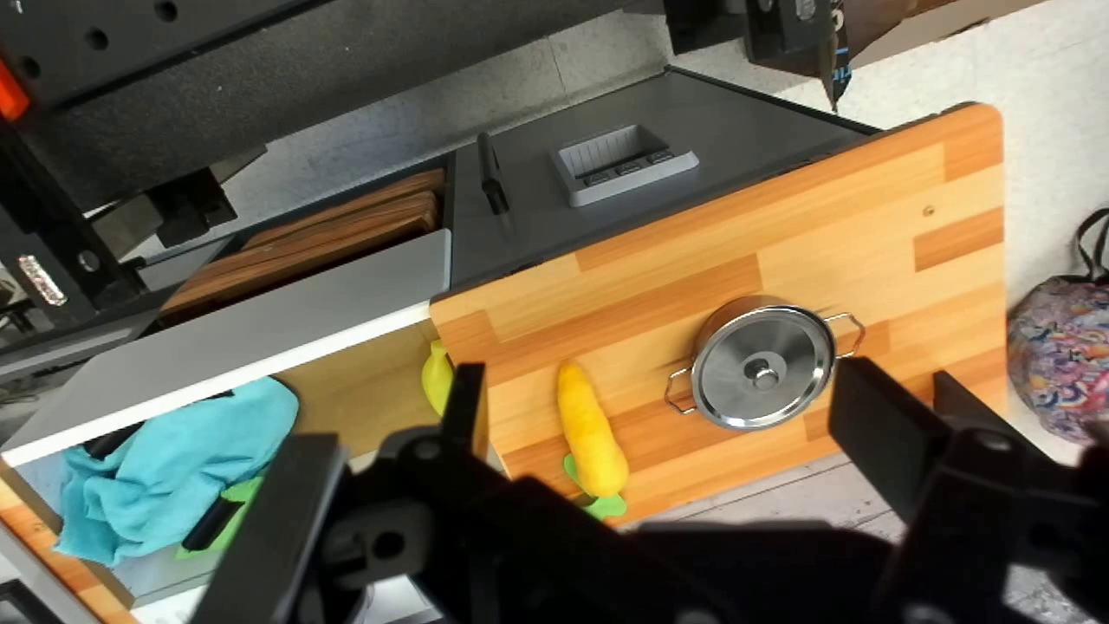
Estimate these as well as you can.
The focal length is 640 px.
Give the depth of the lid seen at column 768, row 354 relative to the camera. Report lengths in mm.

About 432 millimetres.

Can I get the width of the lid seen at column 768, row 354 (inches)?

About 3.9 inches.

